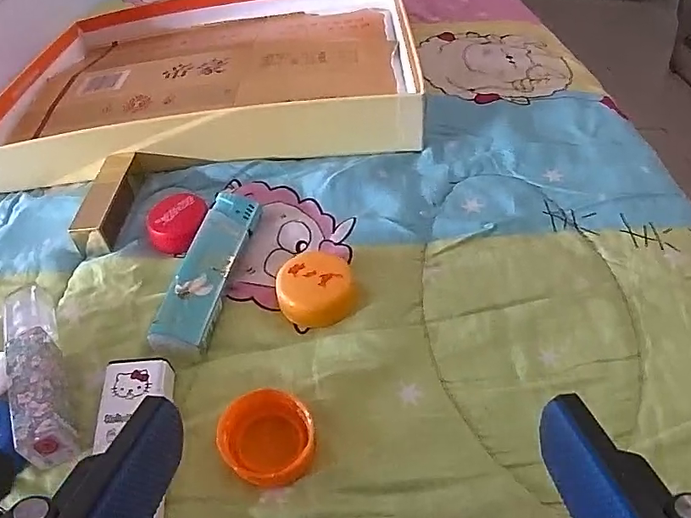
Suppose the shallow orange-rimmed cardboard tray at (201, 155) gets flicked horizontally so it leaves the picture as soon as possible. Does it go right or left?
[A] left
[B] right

A

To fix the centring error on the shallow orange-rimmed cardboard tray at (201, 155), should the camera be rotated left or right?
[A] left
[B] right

A

